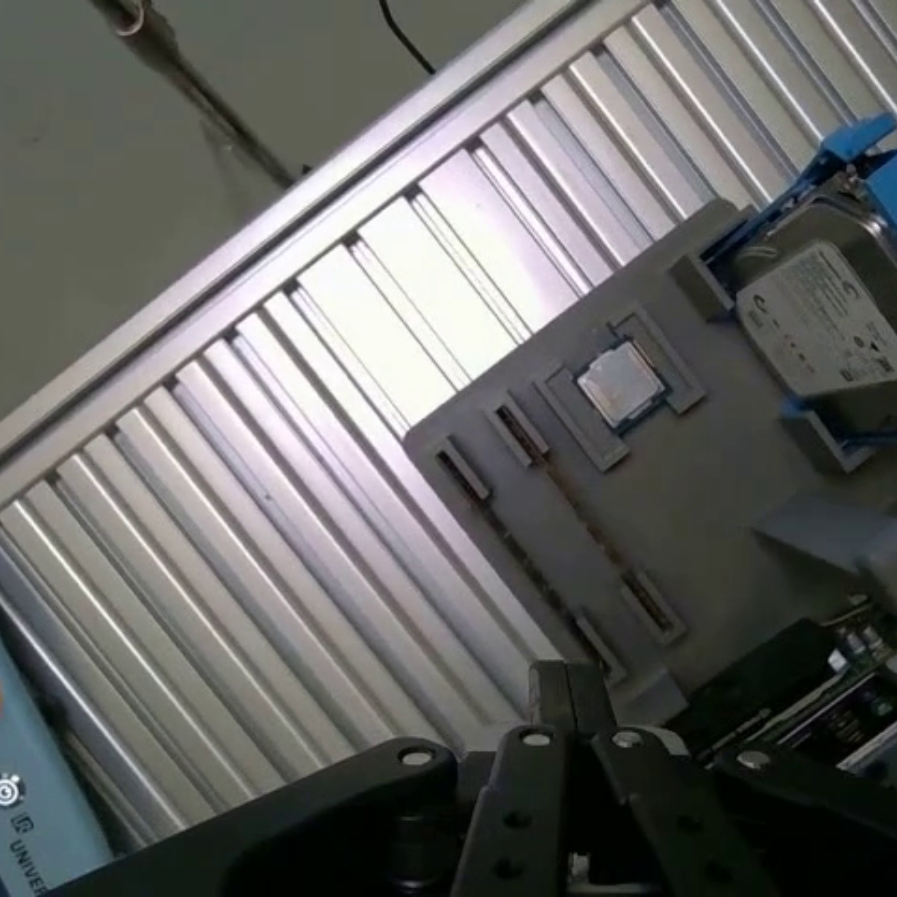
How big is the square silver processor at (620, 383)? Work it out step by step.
Actual size: about 3.3 cm
Endpoints: (599, 355), (641, 410)
Size in pixels = sqrt((641 - 599)^2 + (410 - 355)^2) = 69 px
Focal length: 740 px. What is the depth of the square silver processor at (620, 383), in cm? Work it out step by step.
Depth = focal length * actual size / size in pixels = 740 * 3.3 / 69 = 35.4 cm
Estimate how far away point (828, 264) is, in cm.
25.9
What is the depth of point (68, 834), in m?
0.352
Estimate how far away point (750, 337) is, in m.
0.361
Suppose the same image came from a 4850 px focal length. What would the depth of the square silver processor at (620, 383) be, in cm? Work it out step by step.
Depth = focal length * actual size / size in pixels = 4850 * 3.3 / 69 = 232.0 cm
